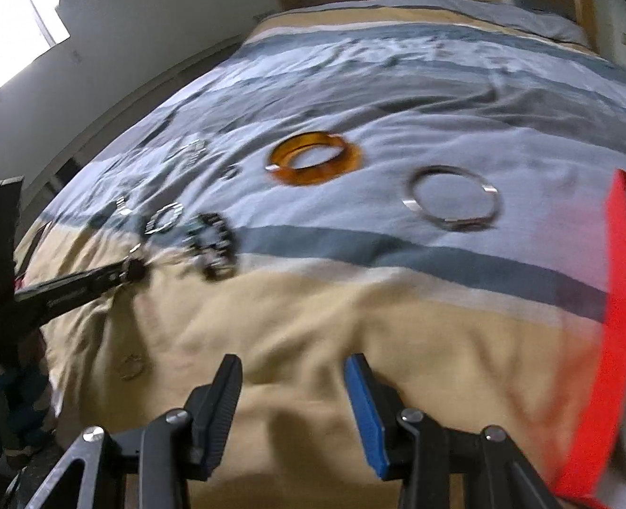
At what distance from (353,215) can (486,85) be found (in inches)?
12.73

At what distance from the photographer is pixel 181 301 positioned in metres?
0.188

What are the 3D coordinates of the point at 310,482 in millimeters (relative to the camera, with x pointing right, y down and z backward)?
(1, 91, -91)

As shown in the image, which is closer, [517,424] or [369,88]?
[517,424]

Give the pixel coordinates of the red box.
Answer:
[619,345]

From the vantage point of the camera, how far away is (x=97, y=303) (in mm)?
215

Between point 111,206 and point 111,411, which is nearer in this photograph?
point 111,411

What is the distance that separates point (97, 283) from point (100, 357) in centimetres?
6.1

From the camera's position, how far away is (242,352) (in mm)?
144

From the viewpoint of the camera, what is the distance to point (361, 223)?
0.608ft

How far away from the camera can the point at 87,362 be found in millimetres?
171

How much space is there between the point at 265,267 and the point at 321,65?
0.493 m

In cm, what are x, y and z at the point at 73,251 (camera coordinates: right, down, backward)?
(-33.0, -1.4, -30.2)

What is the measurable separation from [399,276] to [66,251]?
0.457 metres

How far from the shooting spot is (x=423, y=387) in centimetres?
10.7

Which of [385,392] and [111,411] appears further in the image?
[111,411]

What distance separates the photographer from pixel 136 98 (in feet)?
3.861

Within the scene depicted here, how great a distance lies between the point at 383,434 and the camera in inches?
2.57

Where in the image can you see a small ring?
(132,366)
